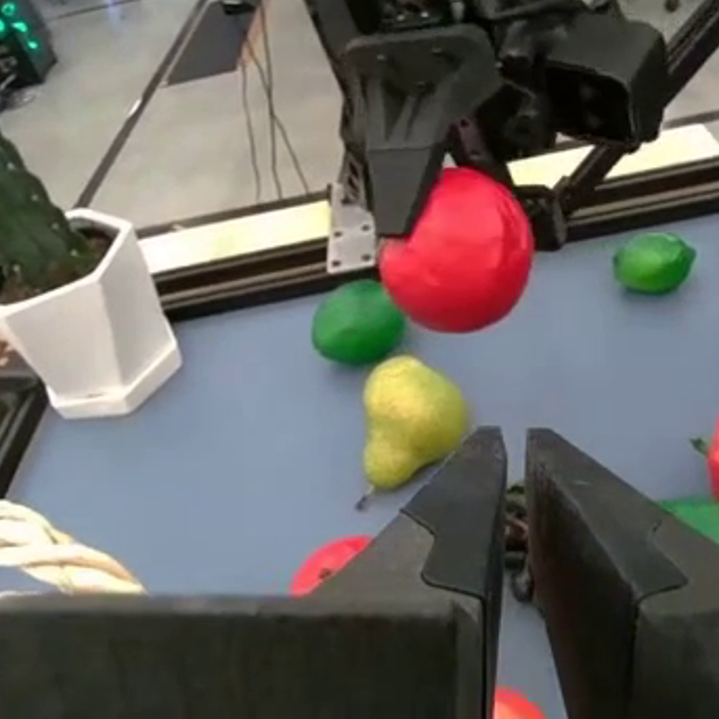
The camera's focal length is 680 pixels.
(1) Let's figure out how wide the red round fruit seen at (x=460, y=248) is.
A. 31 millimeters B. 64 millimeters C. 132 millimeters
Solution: B.
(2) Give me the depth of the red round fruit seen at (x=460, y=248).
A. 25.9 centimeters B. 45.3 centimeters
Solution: A.
